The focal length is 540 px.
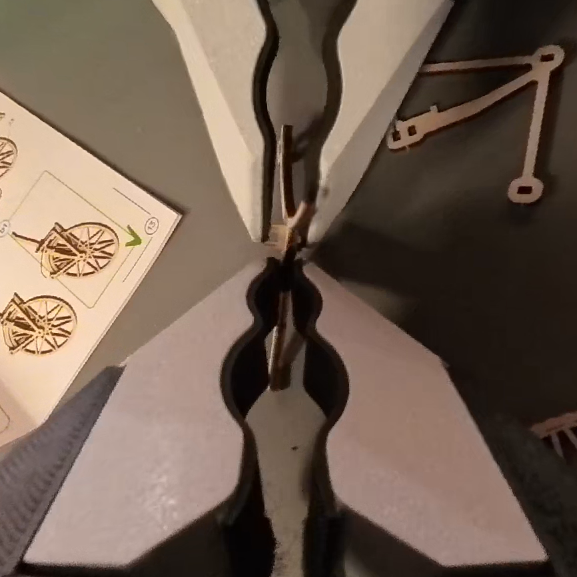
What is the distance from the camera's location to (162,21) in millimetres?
221

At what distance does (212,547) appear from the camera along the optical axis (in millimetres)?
66

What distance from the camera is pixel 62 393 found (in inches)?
7.18

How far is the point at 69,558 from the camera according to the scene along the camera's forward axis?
63 mm

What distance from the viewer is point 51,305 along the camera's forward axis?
19.6cm

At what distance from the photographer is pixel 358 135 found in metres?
0.13

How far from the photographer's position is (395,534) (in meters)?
0.07
